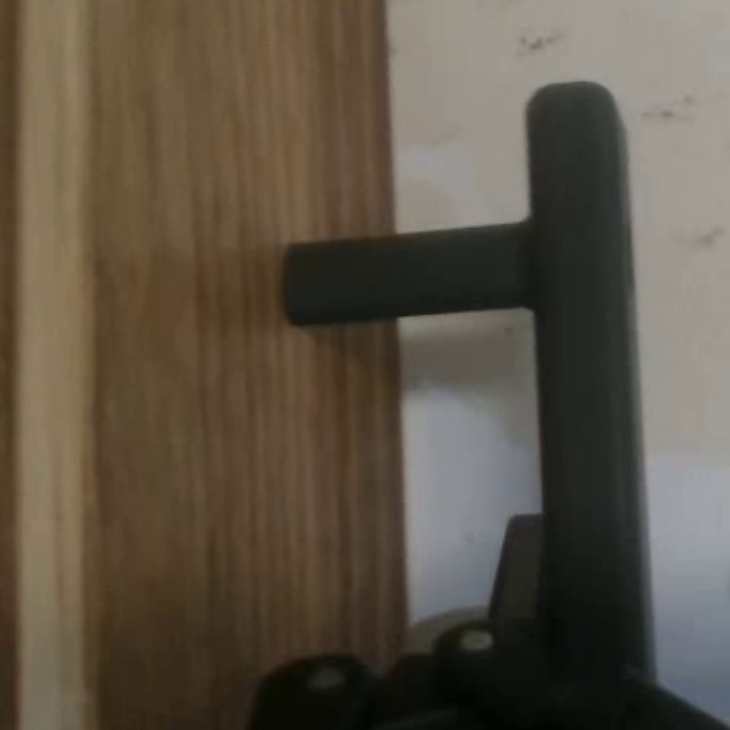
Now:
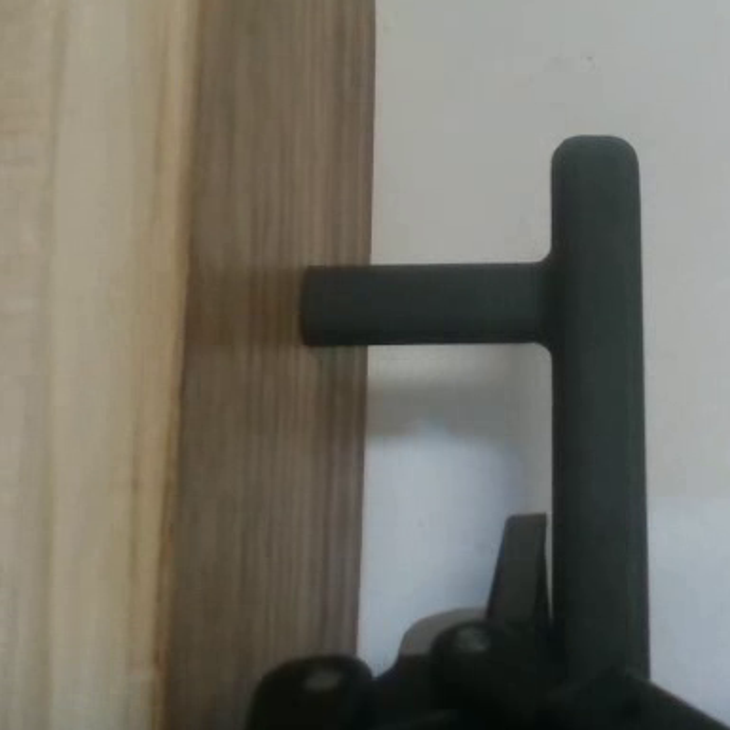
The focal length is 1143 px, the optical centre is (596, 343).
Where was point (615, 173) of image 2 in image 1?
moved
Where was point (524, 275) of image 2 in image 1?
moved
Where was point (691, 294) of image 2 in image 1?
out of view
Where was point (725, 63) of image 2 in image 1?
out of view
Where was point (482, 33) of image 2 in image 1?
out of view
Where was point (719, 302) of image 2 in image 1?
out of view
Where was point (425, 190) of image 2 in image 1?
out of view
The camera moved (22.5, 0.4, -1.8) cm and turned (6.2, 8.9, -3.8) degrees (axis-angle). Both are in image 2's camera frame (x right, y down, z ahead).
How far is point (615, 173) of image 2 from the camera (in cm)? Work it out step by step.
Match in image 1: it moved, so can't triangulate
Estimated depth ≈ 17.9 cm
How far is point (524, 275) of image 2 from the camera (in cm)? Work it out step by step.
Match in image 1: it moved, so can't triangulate
Estimated depth ≈ 18.2 cm
